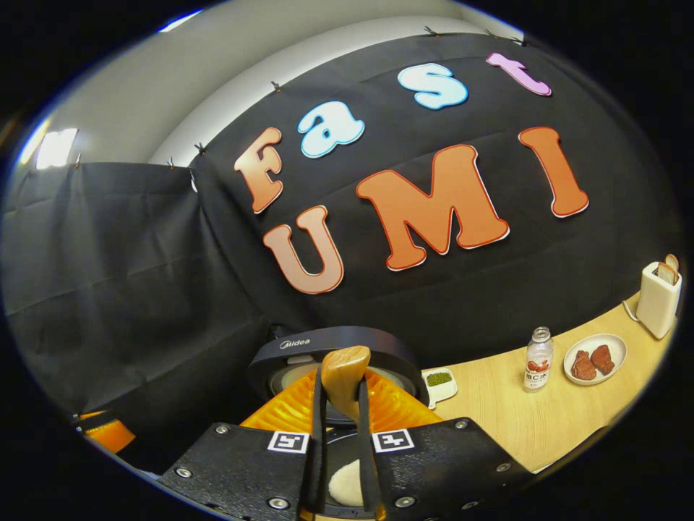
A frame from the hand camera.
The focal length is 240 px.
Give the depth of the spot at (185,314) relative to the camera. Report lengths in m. 0.654 metres.
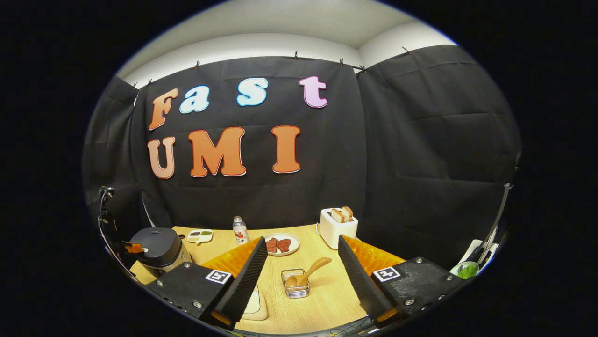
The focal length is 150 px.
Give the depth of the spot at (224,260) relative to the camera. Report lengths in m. 0.088 metres.
